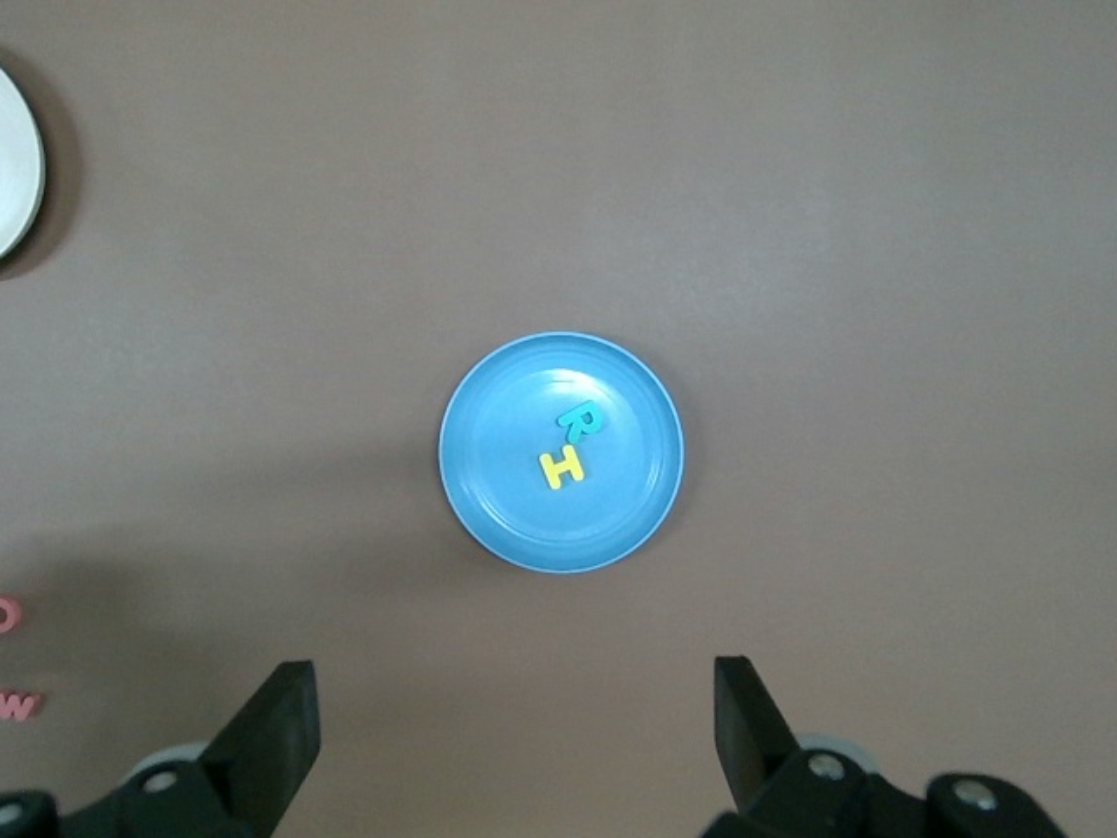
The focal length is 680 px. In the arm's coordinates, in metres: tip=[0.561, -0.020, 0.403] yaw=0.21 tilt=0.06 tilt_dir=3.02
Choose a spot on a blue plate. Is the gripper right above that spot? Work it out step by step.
Blue plate: pixel (561, 444)
Where the gripper would land: (573, 448)
Error right in the image: about -0.011 m
Error up in the image: about 0.003 m
Image right, in the arm's axes = (cos(yaw), sin(yaw)) = (cos(0.21), sin(0.21)) = (0.978, 0.208)
Image up, in the arm's axes = (-sin(yaw), cos(yaw)) = (-0.208, 0.978)
Move = error right * image right + error up * image up = -0.011 * (0.978, 0.208) + 0.003 * (-0.208, 0.978) = (-0.011, 0.001) m
New position = tip + move = (0.561, -0.020) + (-0.011, 0.001) = (0.550, -0.019) m
Distance to move = sqrt((-0.011)^2 + 0.001^2) = 0.011 m
Lined up (within 0.02 m)? 0.011 < 0.02, so yes
